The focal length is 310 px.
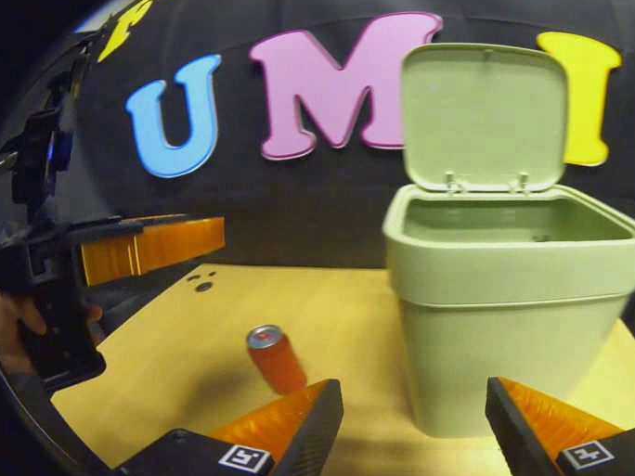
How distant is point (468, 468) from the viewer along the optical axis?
0.223 metres

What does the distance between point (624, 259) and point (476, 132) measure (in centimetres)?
21.8

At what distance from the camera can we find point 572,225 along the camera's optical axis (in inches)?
9.27

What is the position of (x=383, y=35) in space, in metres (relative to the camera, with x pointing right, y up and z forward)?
(0.073, 0.392, 0.390)

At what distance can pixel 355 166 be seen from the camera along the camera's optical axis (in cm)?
55.6

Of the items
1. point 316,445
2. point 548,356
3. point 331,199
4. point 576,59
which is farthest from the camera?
point 331,199

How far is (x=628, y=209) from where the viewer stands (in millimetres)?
353

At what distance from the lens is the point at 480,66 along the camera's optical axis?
232 mm

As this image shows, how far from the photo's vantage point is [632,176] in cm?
31.7

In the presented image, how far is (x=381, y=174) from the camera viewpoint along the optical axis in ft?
1.797

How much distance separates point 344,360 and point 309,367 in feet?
0.211

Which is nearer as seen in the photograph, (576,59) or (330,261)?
(576,59)

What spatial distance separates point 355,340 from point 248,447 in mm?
475

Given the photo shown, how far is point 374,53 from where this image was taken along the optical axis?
414 millimetres

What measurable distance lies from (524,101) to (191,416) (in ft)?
2.249

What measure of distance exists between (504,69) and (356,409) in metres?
0.531

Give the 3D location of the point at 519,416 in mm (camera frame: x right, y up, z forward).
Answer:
(71, -79, 75)

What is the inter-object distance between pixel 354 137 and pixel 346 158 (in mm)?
49

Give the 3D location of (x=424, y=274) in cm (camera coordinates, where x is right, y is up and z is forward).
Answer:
(6.5, -2.5, 17.2)

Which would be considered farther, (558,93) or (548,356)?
(558,93)

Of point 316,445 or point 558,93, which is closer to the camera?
point 316,445

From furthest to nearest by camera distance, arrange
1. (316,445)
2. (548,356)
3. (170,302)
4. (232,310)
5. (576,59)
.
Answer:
(170,302), (232,310), (576,59), (548,356), (316,445)

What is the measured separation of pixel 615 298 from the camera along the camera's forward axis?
5.09 inches
